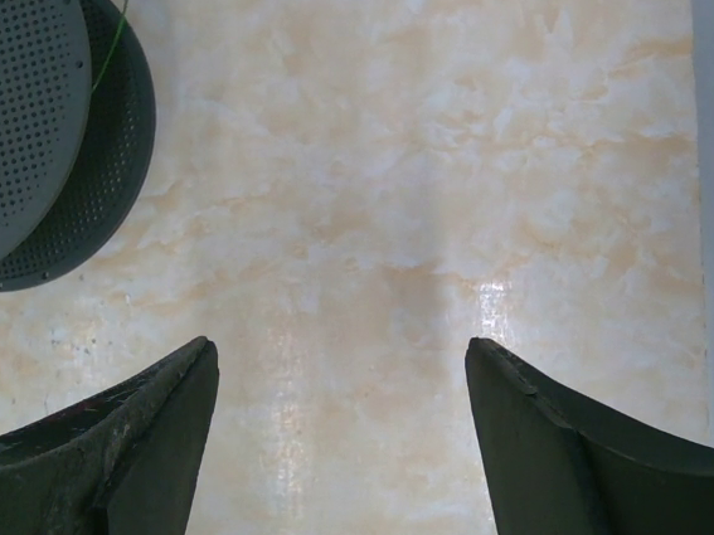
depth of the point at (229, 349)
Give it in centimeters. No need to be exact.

Estimated at 30 cm.

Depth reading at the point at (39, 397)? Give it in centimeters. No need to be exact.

Approximately 32 cm.

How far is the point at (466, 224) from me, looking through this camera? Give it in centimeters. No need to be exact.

29 cm.

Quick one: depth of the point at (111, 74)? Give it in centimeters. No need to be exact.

Depth: 31 cm.

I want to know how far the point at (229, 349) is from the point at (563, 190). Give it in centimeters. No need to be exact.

They're about 20 cm apart.

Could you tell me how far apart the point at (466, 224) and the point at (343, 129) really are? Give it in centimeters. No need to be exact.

About 9 cm.

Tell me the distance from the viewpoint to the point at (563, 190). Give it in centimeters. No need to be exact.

The depth is 29 cm.

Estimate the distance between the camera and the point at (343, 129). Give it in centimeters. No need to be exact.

Close to 30 cm.

